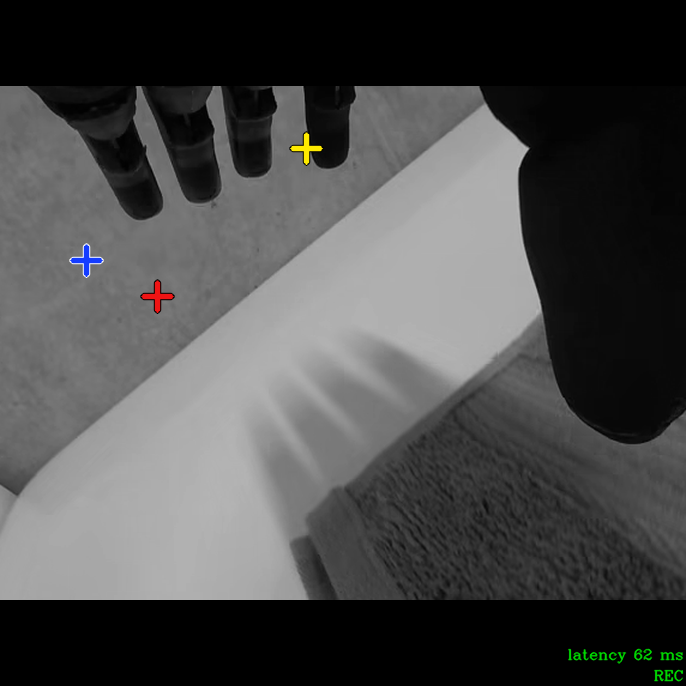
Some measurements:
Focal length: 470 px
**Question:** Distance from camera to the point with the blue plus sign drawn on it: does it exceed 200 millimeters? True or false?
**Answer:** true

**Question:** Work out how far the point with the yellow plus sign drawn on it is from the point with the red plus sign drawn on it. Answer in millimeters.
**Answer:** 234 millimeters

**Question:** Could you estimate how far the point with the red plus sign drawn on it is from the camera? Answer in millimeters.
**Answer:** 513 millimeters

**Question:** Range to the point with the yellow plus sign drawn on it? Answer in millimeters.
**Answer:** 532 millimeters

